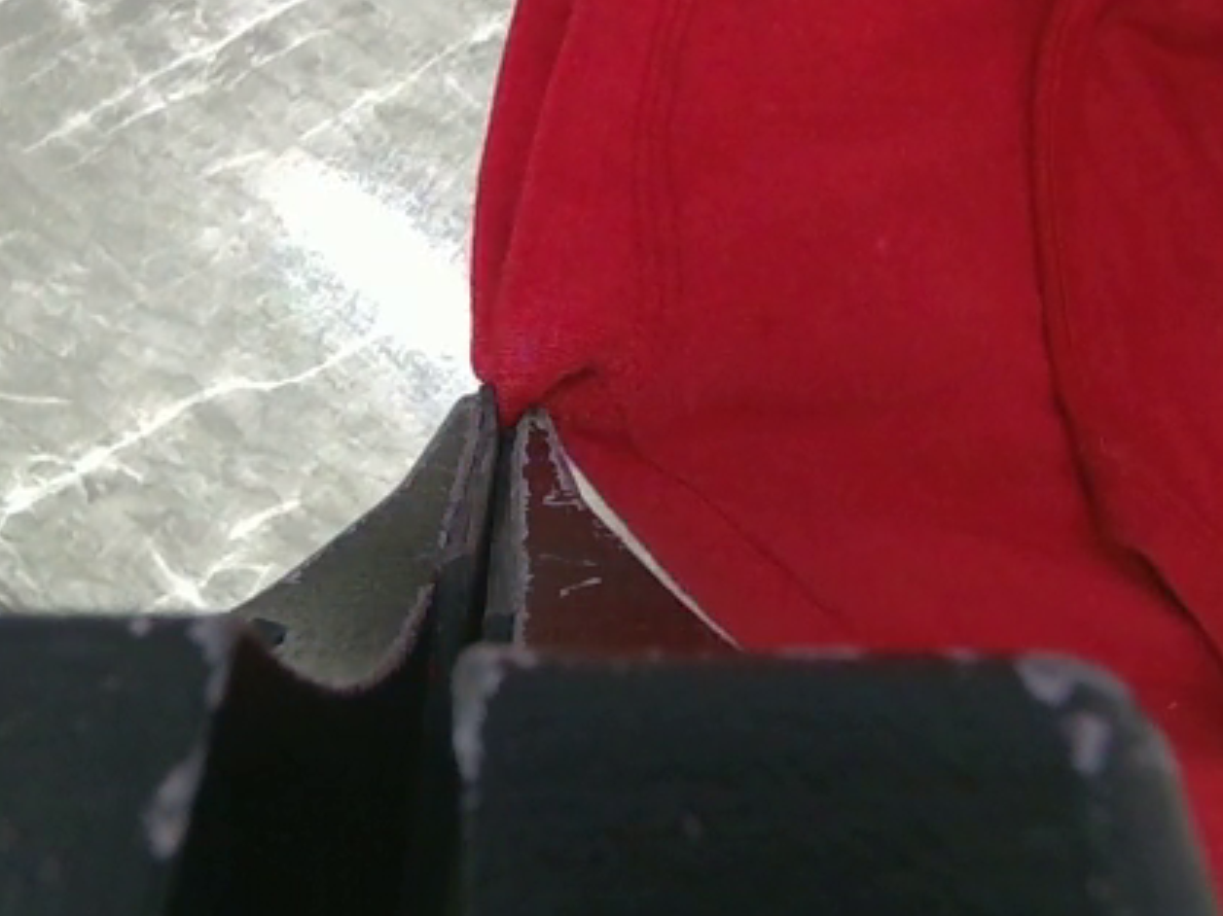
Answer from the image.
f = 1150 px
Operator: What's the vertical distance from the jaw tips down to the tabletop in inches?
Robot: 7.9 inches
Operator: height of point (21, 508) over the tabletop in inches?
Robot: 0.0 inches
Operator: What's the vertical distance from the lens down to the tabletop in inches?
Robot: 13.5 inches
